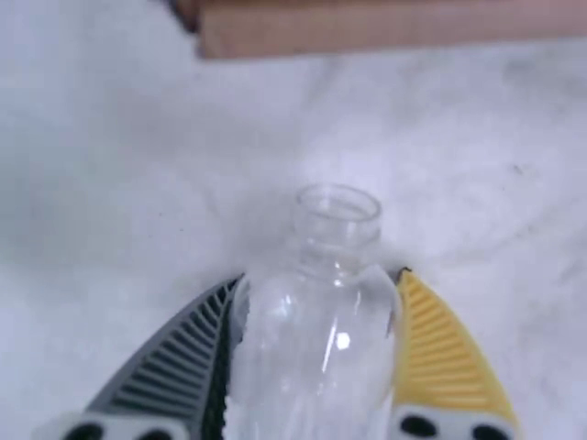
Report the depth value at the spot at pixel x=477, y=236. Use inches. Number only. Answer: 4.8
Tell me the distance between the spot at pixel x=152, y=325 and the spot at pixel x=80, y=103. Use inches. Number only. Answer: 2.8
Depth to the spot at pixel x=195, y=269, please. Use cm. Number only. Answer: 12.7
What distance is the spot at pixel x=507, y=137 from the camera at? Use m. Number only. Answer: 0.110
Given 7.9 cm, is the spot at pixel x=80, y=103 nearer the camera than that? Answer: No
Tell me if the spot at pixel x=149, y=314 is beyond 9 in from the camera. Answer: No
